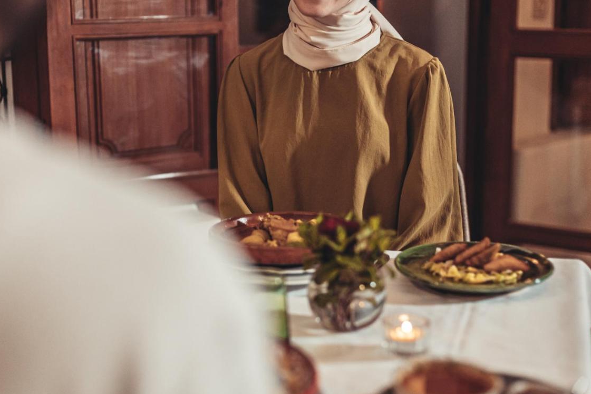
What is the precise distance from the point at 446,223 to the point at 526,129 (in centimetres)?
182

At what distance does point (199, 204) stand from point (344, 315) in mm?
1899

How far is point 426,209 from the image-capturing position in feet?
5.64

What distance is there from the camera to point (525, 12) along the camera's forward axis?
3.31 meters

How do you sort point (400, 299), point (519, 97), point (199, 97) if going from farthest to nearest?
point (519, 97) > point (199, 97) > point (400, 299)

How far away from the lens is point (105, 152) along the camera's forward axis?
268 centimetres

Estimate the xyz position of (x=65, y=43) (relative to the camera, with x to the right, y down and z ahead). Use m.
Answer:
(-0.71, -0.47, 2.51)

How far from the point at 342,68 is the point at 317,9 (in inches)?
5.9

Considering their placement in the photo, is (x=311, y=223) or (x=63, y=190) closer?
(x=63, y=190)

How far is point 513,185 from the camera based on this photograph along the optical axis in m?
3.50

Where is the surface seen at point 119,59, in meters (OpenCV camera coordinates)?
(-0.58, -0.45, 2.68)

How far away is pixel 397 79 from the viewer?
1843 millimetres

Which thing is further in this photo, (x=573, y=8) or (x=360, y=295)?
(x=573, y=8)

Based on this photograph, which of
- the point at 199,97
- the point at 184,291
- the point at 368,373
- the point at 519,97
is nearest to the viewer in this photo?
the point at 184,291

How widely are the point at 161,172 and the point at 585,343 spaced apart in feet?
6.51

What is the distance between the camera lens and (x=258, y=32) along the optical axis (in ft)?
10.8

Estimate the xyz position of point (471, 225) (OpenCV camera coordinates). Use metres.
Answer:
(0.77, 0.13, 3.60)

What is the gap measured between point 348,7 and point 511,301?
0.90 meters

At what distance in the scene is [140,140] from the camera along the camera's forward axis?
2.78m

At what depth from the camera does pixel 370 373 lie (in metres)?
0.96

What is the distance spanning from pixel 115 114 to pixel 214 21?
1.60ft

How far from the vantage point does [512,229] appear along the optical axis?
350cm

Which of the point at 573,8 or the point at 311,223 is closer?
the point at 311,223
